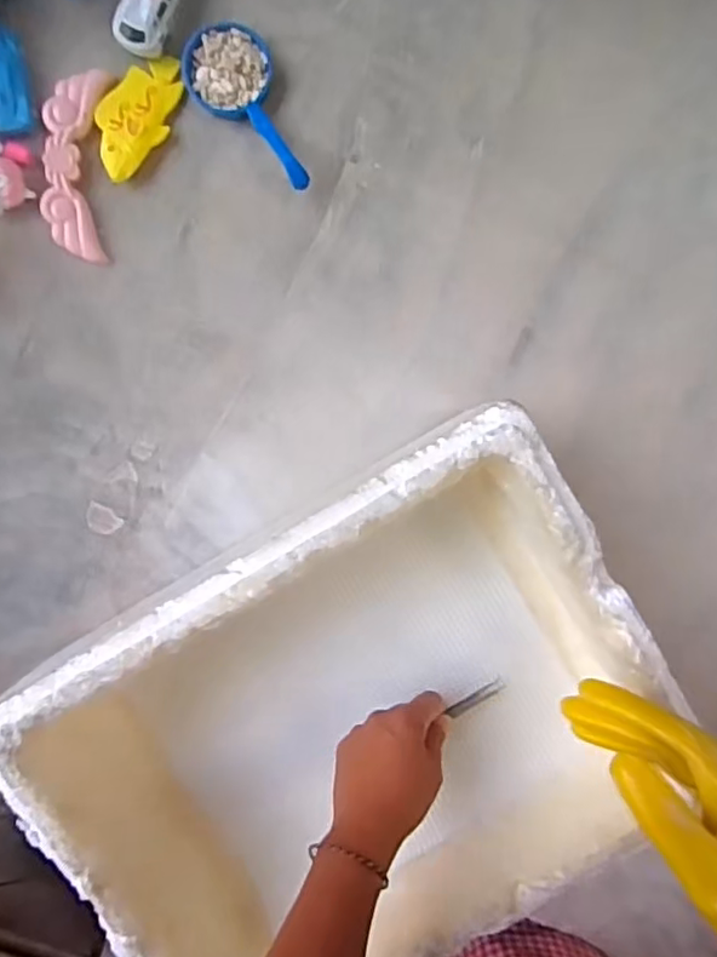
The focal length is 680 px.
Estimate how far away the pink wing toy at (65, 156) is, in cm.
53.3
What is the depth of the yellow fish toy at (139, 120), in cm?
52.9
